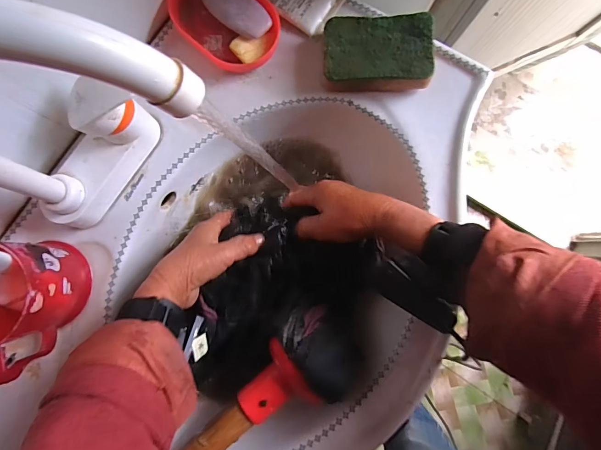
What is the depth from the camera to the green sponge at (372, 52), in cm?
37.1
